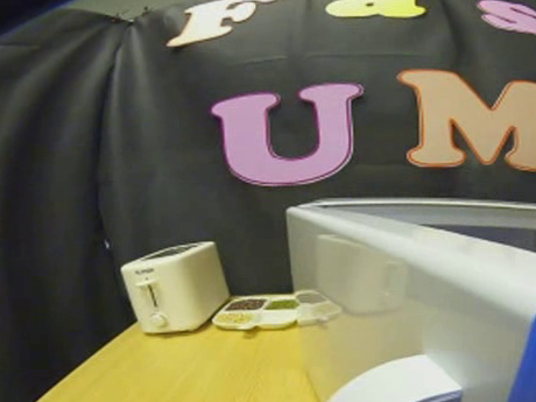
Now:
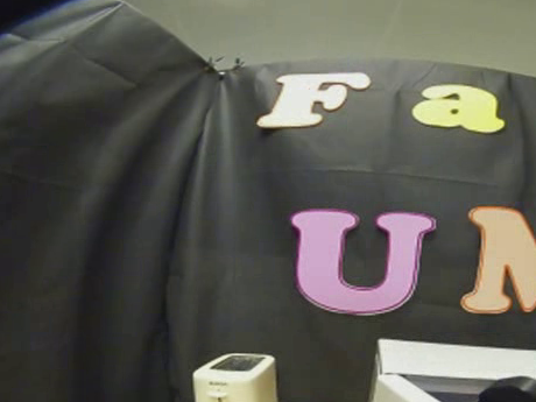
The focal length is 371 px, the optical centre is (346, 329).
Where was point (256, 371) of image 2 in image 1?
[187, 253]
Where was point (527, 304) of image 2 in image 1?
[484, 157]
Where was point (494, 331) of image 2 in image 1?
[454, 188]
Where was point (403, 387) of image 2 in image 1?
[311, 210]
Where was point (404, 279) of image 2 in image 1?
[339, 142]
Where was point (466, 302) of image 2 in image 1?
[413, 156]
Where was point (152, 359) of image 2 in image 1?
[96, 272]
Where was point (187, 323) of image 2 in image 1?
[123, 229]
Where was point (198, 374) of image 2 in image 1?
[126, 268]
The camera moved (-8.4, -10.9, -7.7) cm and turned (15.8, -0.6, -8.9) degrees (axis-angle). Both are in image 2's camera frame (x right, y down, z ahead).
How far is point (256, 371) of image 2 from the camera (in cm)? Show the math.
Same point in image 1: (187, 253)
Lens distortion: too large to triangulate
Depth ~ 66.6 cm
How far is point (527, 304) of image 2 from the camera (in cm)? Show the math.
Same point in image 1: (484, 157)
Lens distortion: too large to triangulate
Depth ~ 77.2 cm
